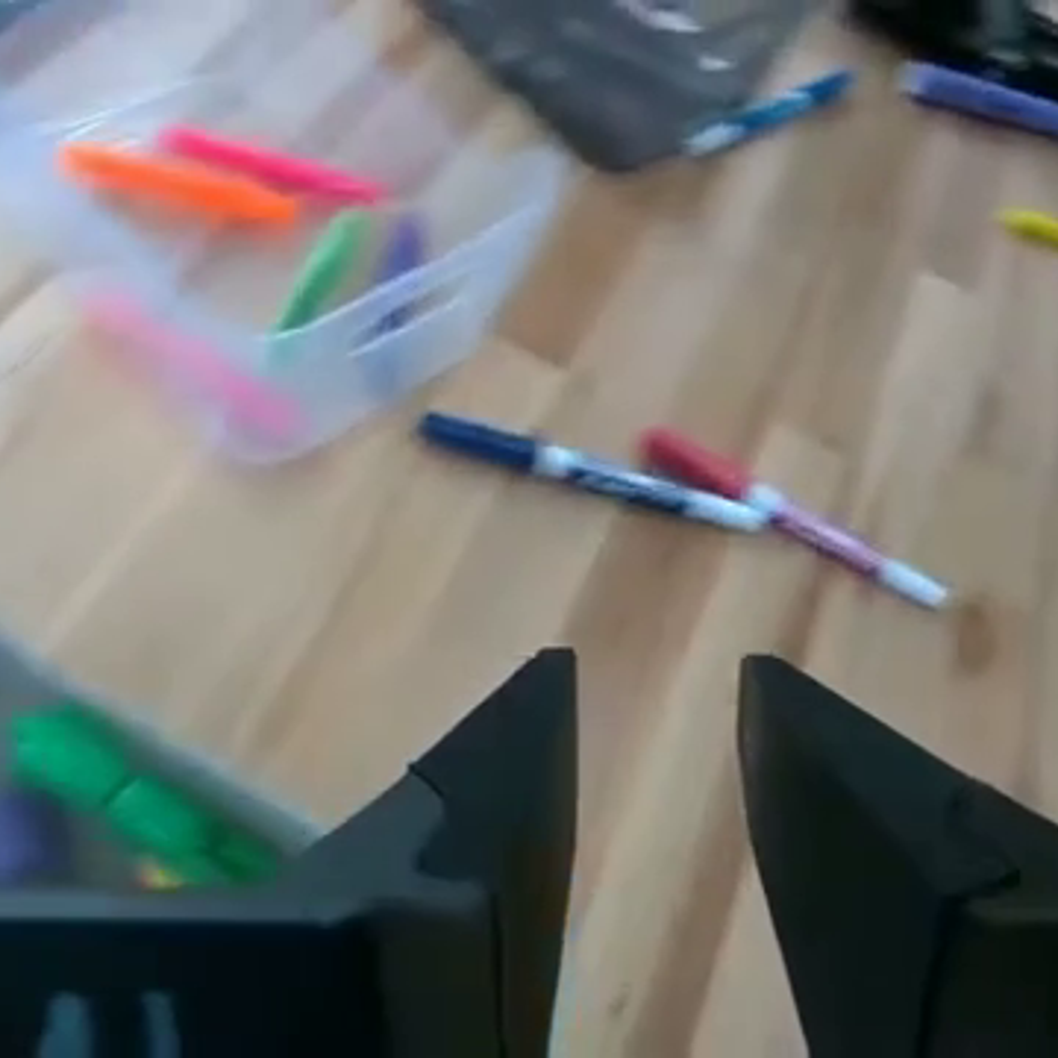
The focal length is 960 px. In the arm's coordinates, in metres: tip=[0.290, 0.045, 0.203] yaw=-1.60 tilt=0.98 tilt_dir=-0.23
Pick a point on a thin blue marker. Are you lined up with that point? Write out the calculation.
Thin blue marker: at (512, 451)
Spot straight below the gripper: (425, 993)
Offset right in the picture ≈ 0.011 m
Offset up in the picture ≈ 0.181 m
Picture right, in the arm's axes = (cos(yaw), sin(yaw)) = (cos(-1.60), sin(-1.60)) = (-0.029, -1.000)
Picture up, in the arm's axes = (-sin(yaw), cos(yaw)) = (1.000, -0.029)
Move = offset right · picture right + offset up · picture up = 0.011 · (-0.029, -1.000) + 0.181 · (1.000, -0.029) = (0.181, -0.016) m
New position = tip + move = (0.290, 0.045) + (0.181, -0.016) = (0.471, 0.029) m
Distance to move = √(0.181² + (-0.016)²) = 0.182 m
Lined up (within 0.02 m)? 0.182 ≥ 0.02, so no
